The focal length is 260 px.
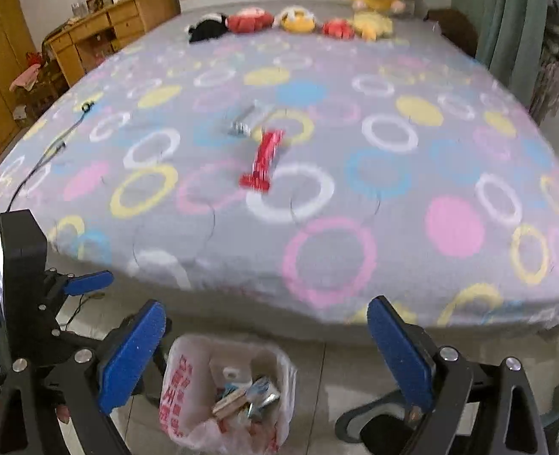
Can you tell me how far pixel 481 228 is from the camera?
28.7 centimetres

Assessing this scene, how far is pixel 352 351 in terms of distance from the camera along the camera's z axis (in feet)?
2.046

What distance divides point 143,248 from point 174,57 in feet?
2.581

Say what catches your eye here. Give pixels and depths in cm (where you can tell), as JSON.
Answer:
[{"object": "green curtain", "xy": [503, 11]}, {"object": "thin cable", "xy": [39, 164]}, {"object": "crumpled silvery wrapper", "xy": [242, 123], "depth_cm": 40.8}, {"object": "red wrapper", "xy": [263, 160], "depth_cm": 33.8}, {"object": "desk", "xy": [98, 32]}]

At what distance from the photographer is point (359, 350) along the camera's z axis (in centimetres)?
62.2

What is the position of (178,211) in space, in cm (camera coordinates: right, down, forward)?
(-12.9, -2.0, 32.1)

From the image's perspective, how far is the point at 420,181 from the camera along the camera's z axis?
34.0cm

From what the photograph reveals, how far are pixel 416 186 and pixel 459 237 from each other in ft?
0.311

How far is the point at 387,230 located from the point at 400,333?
9.01 inches

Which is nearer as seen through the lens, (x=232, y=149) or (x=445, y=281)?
(x=445, y=281)

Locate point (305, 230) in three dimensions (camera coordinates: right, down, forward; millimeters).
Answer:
(29, 3, 297)

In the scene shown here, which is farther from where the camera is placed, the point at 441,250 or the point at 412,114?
the point at 412,114

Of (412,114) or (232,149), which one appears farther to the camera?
(412,114)

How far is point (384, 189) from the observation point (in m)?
0.331

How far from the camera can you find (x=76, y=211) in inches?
13.31

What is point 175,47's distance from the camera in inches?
32.67

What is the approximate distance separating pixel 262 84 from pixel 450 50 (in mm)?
988

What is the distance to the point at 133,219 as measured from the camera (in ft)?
1.048
